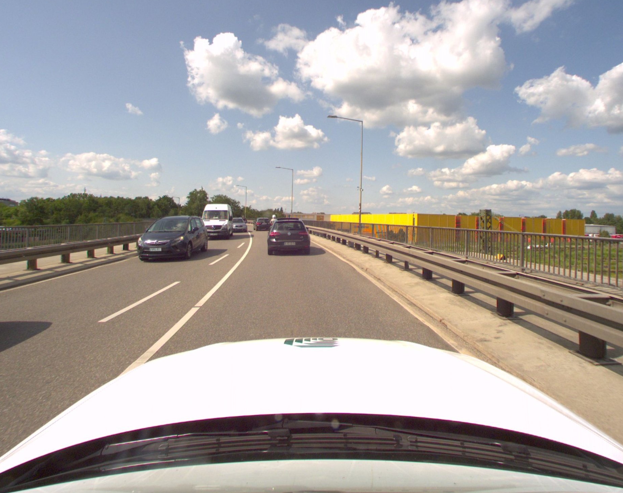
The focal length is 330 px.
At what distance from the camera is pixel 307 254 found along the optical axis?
505 inches

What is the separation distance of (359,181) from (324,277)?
1685cm

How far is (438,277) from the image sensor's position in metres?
7.37

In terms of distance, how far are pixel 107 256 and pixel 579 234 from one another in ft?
46.8

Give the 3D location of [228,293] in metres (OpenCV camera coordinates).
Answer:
(-1.68, 0.91, 6.68)

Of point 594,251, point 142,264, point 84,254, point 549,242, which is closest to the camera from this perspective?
point 594,251

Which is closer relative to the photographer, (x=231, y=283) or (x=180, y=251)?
(x=231, y=283)

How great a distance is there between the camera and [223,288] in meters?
7.09

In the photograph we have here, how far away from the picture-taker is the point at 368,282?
748 centimetres

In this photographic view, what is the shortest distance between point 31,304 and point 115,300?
1.40 metres

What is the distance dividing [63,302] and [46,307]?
369mm

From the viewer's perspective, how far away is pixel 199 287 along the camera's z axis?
7.31 meters

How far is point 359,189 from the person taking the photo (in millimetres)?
24113

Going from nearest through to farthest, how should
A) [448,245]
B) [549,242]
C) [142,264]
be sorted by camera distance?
[549,242], [142,264], [448,245]

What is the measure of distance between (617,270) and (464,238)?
16.3 feet

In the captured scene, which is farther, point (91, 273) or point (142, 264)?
point (142, 264)

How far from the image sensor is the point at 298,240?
487 inches

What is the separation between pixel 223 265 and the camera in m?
10.4

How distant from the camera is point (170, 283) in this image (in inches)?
304

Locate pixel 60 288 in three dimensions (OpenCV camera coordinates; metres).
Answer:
(-5.68, 0.92, 7.45)

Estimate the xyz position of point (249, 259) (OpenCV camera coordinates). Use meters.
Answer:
(-2.21, 0.43, 11.78)

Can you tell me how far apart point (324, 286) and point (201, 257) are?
7.13 meters

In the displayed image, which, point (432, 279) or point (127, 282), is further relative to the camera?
point (127, 282)
